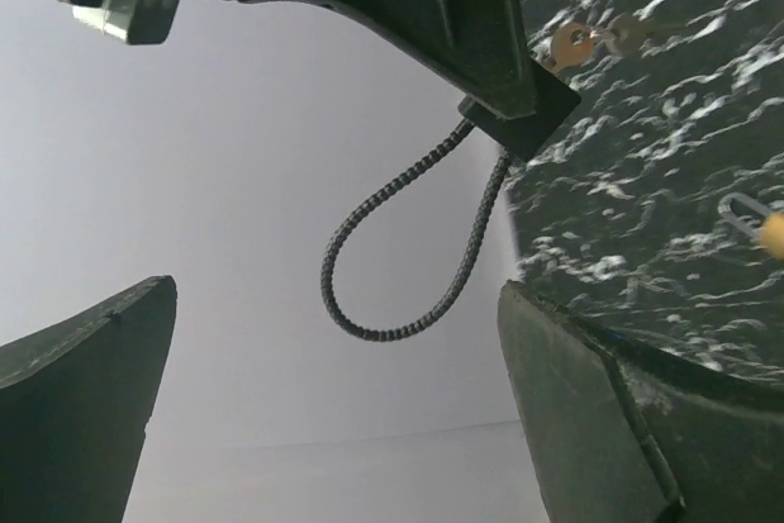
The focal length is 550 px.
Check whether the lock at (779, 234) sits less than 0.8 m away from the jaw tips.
Yes
